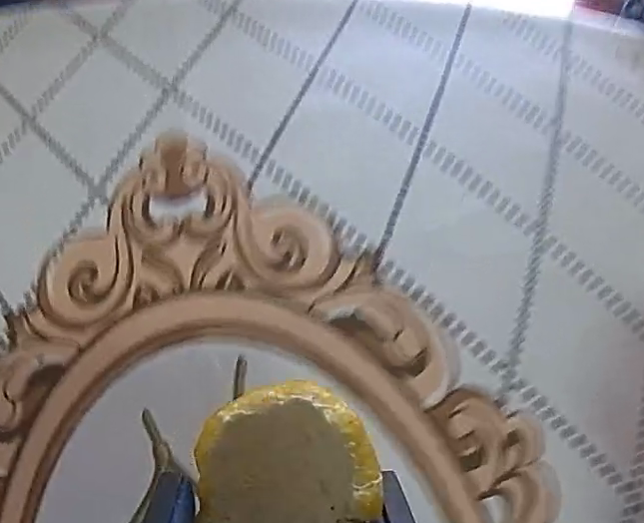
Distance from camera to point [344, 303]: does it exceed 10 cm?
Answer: yes
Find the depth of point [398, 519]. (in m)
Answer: Estimated at 0.096 m.
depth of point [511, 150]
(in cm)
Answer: Somewhere near 27.3 cm.
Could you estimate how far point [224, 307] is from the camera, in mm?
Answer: Roughly 225 mm.
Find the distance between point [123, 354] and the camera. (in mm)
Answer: Looks like 214 mm.
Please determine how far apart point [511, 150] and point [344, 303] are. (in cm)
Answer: Around 11.4 cm.
